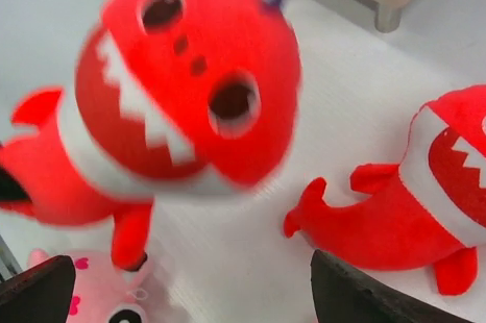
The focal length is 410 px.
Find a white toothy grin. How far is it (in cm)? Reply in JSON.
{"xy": [137, 106], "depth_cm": 17.5}
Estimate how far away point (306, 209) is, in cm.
35.4
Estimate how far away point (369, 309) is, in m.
0.095
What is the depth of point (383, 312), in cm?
8.8
